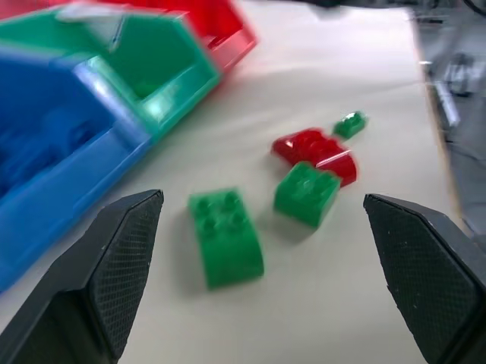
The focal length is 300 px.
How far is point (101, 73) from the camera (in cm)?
19.3
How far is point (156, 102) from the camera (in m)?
0.227
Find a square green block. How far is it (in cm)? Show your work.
Pixel: (351, 124)
Edges: (344, 118), (356, 134)
Size in pixels = √((356 - 344)² + (134 - 118)²) = 20 px
True size ≈ 1.7 cm
Depth = focal length × true size / size in pixels = 300 × 1.7 / 20 = 25.5 cm
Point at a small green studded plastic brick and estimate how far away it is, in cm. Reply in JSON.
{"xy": [225, 230], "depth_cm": 16.1}
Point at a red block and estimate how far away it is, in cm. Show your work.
Pixel: (309, 145)
Edges: (282, 136), (356, 168)
Size in pixels = √((356 - 282)² + (168 - 136)²) = 81 px
True size ≈ 6.1 cm
Depth = focal length × true size / size in pixels = 300 × 6.1 / 81 = 22.6 cm
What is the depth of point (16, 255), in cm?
13.5
